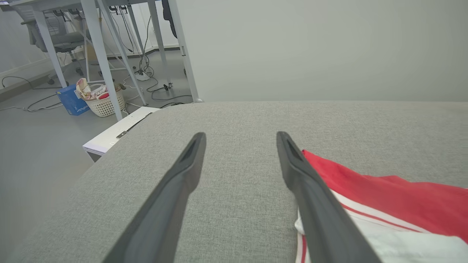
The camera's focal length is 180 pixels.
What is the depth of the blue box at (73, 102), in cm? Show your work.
Actual span ≈ 22.1 cm
Edges: (65, 87), (80, 114)
Span in pixels = √((80 - 65)² + (114 - 87)²) = 31 px
Depth = focal length × actual span / span in pixels = 180 × 22.1 / 31 = 128.3 cm
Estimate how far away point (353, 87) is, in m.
0.584
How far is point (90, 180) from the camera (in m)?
0.287
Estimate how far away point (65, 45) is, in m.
1.877
